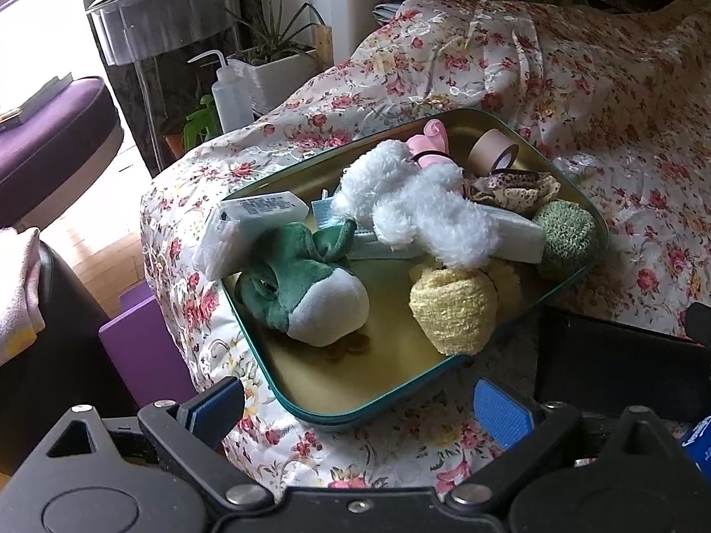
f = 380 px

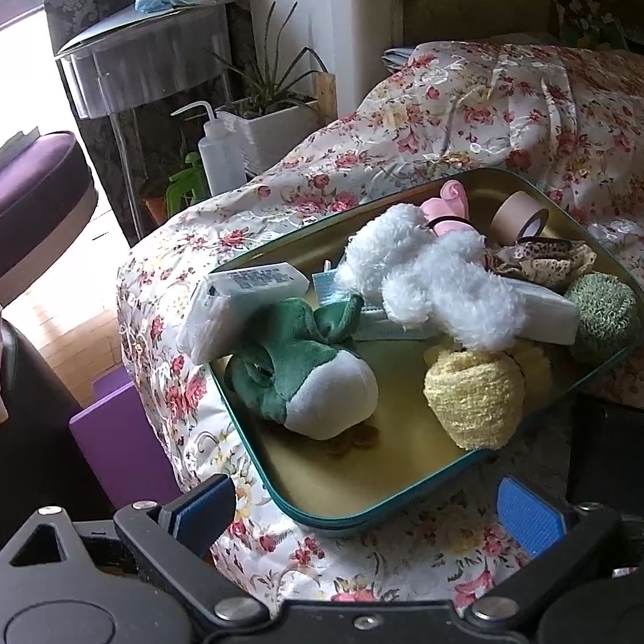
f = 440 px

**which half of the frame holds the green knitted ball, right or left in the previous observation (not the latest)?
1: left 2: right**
2: right

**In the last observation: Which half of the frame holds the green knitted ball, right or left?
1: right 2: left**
1: right

